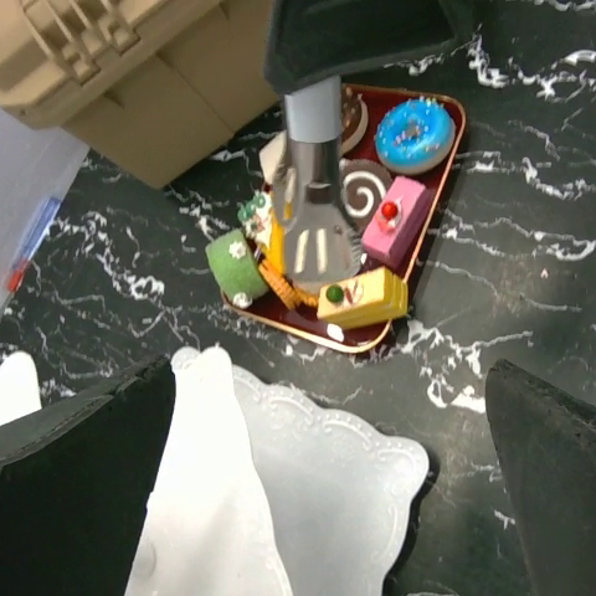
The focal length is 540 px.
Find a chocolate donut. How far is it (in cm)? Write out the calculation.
Position in the image: (355, 111)
Edge pixels: (354, 147), (355, 94)
Size in pixels = √((355 − 354)² + (147 − 94)²) = 53 px
True size ≈ 5.0 cm
Depth = focal length × true size / size in pixels = 540 × 5.0 / 53 = 50.9 cm
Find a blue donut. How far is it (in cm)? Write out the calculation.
Position in the image: (417, 127)
Edge pixels: (385, 166), (443, 108)
Size in pixels = √((443 − 385)² + (166 − 108)²) = 82 px
True size ≈ 6.8 cm
Depth = focal length × true size / size in pixels = 540 × 6.8 / 82 = 44.8 cm
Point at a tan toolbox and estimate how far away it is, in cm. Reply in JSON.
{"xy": [128, 71], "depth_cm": 41.7}
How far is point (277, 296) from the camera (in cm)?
48.2
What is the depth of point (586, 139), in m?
0.435
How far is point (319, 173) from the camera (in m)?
0.236
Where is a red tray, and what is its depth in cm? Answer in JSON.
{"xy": [301, 323], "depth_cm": 46.4}
